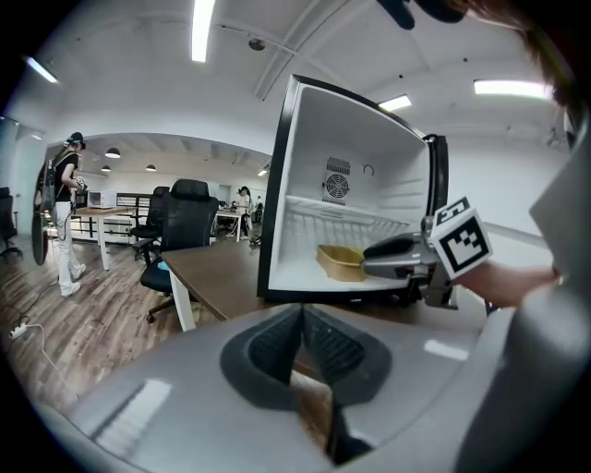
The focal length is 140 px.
[request] Report the depth value at pixel column 294, row 163. Answer in cm.
[reply] 42.0 centimeters
[request] Estimate the real-world distance between pixel column 270, row 248 and pixel column 341, row 272. Answer in cm.
[reply] 17.2 centimeters
[request] Can you tell how far pixel column 343, row 164 is from the camera, in cm?
[reply] 45.1 centimeters
